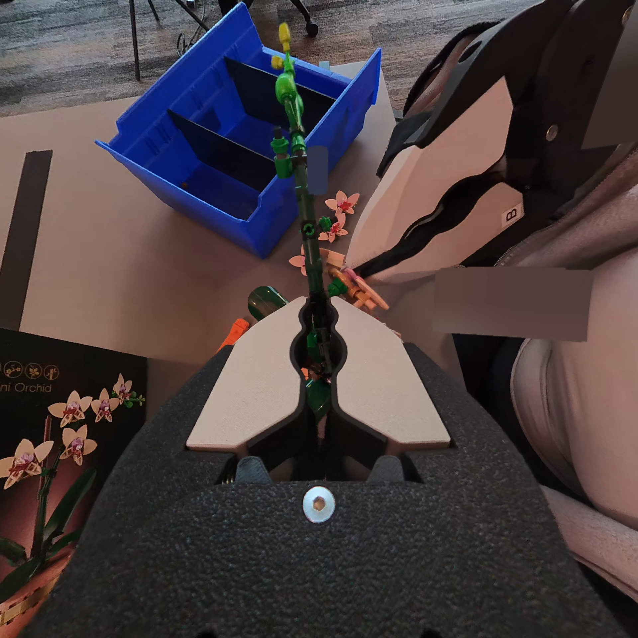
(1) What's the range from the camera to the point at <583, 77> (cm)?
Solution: about 10.9 cm
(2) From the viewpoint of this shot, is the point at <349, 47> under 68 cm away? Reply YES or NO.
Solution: NO
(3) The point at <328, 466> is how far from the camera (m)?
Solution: about 0.292 m
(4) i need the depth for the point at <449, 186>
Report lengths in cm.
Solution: about 11.7 cm
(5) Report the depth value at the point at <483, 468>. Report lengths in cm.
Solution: about 5.9 cm
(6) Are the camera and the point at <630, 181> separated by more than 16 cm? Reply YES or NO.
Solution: YES
